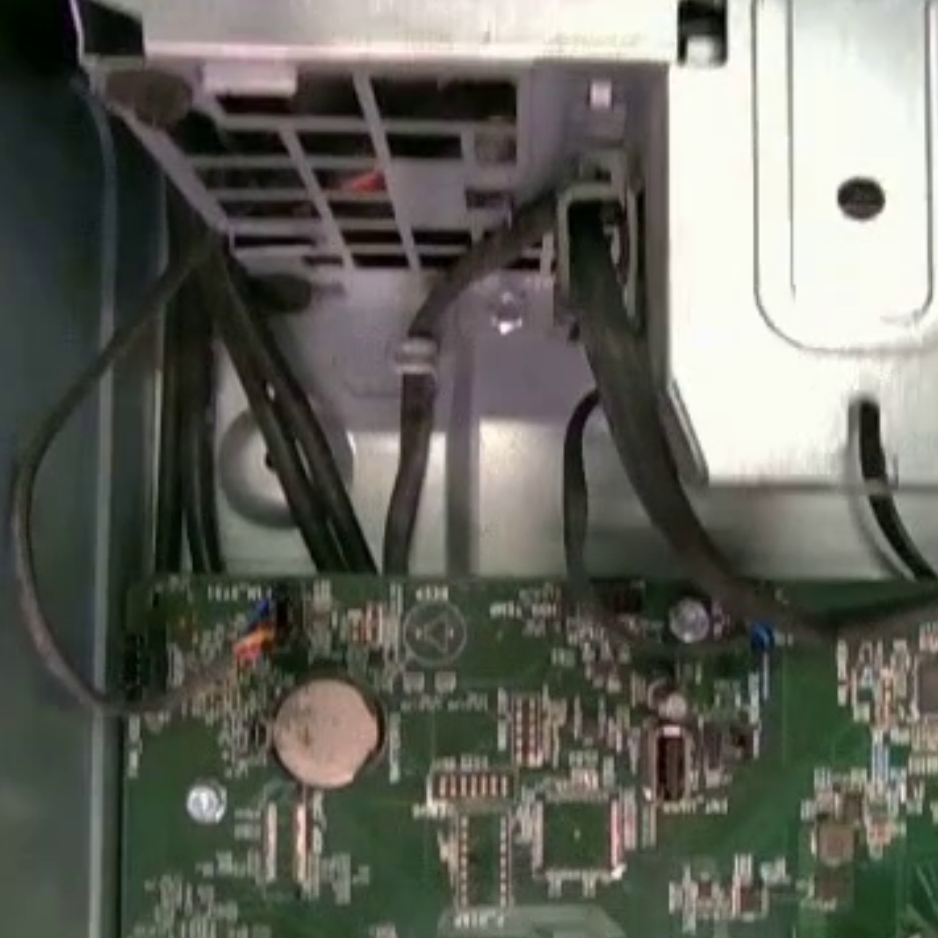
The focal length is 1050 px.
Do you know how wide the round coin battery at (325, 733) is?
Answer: 21 mm
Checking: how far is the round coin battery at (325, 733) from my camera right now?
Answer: 200 mm
